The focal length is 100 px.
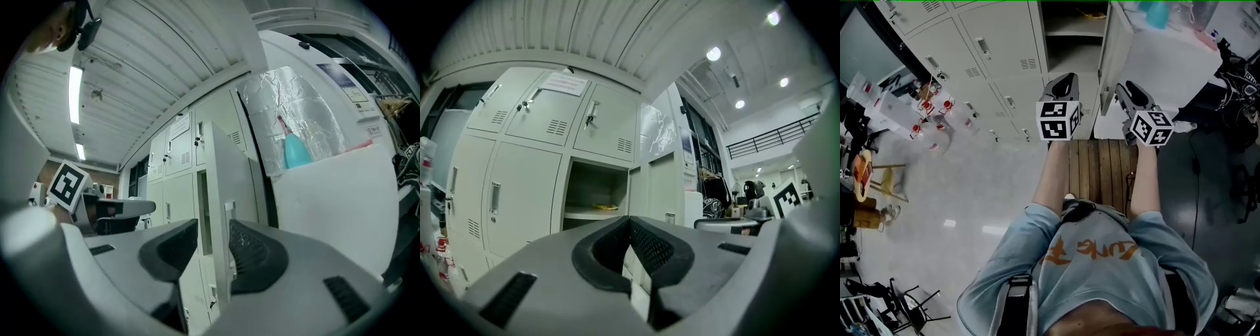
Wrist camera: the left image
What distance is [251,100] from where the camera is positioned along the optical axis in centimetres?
49.2

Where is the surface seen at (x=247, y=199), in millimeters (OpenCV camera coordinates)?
(96, 82, 244)

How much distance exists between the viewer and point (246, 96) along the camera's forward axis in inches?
20.19

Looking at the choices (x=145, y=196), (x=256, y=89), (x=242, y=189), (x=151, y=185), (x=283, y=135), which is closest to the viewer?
(x=242, y=189)

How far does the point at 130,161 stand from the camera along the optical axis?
2873 mm

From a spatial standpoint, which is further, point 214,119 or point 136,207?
point 214,119

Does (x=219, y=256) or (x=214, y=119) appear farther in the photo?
(x=214, y=119)

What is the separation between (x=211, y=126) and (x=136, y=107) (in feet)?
7.311

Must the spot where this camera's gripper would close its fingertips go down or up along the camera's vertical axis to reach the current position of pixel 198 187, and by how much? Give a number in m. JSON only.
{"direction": "down", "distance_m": 0.043}

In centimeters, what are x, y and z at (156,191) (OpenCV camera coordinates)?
(-41.5, 17.5, 69.0)

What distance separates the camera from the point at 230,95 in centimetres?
48.3

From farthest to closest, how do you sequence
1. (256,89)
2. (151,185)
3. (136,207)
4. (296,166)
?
(151,185), (256,89), (296,166), (136,207)

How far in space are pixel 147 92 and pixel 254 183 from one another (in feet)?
6.667

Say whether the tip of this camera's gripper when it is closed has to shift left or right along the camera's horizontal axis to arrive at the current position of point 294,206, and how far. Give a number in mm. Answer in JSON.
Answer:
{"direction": "right", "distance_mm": 233}

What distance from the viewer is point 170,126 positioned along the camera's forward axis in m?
0.761

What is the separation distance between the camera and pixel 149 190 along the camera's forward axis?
0.762m

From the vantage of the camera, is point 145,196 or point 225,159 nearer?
point 225,159

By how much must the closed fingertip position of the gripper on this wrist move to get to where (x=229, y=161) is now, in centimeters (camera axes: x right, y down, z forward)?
(4.3, -6.7, 8.7)

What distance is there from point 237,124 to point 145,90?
5.962 ft

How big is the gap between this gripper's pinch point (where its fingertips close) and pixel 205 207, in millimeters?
396

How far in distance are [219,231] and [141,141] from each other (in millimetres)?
2941

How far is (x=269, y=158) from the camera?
396 millimetres

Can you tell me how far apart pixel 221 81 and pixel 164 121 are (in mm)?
1275

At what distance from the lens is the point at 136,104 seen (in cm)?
140.3

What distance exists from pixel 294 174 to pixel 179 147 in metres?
0.612

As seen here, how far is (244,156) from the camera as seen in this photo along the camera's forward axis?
317 mm

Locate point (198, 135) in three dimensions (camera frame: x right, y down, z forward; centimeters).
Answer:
(-7.6, -18.8, 54.9)
